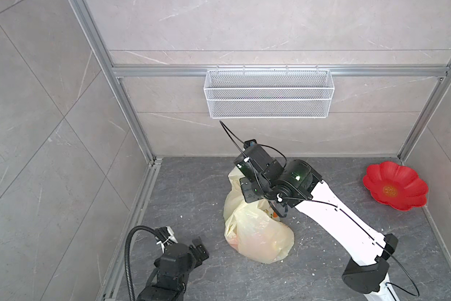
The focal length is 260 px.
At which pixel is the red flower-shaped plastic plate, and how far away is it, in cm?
(398, 186), 112.3 cm
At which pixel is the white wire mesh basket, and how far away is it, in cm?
(309, 96), 89.8 cm
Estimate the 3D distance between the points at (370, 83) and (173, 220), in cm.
90.7
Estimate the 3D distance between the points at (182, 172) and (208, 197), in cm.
19.1
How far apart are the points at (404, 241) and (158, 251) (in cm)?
88.9
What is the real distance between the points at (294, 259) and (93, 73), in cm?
91.4
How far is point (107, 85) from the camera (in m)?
0.94
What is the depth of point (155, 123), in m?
1.12
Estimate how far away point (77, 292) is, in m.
0.79
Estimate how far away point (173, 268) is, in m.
0.59
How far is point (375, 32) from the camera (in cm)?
85.1
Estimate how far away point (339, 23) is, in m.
0.82
